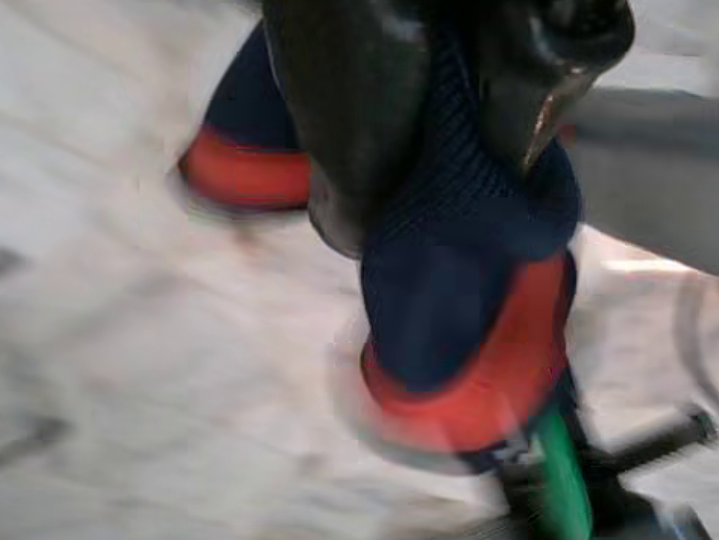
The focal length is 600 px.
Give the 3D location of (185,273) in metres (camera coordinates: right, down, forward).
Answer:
(-0.286, 0.008, 1.002)

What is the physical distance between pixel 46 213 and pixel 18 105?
0.160 metres

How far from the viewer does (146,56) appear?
2.701ft

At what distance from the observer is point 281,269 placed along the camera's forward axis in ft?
3.330

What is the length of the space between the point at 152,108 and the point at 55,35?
0.146m

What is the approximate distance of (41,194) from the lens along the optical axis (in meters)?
0.907

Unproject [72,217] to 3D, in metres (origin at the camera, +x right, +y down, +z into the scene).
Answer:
(-0.438, -0.079, 0.930)

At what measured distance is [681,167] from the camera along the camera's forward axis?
0.911 ft

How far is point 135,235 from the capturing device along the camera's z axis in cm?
95.3

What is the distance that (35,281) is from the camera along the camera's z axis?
0.982 metres

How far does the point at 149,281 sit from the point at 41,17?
1.344 feet

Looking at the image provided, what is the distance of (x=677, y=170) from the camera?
11.02 inches

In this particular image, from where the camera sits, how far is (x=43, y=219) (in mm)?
926

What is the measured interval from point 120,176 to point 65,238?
14.3 cm
